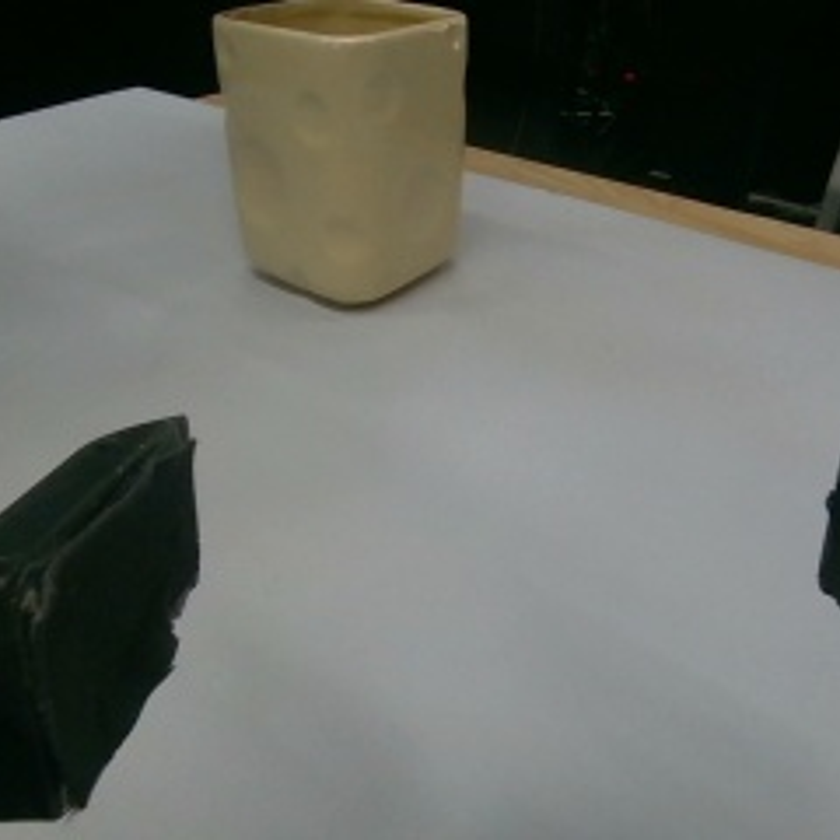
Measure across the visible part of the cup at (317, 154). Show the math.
Real size ≈ 10.0 cm
Edges: (229, 154), (463, 154)
Size in pixels = 463 - 229 = 234 px
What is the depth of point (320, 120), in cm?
28.3
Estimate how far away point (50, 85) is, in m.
0.817
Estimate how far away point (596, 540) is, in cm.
22.6
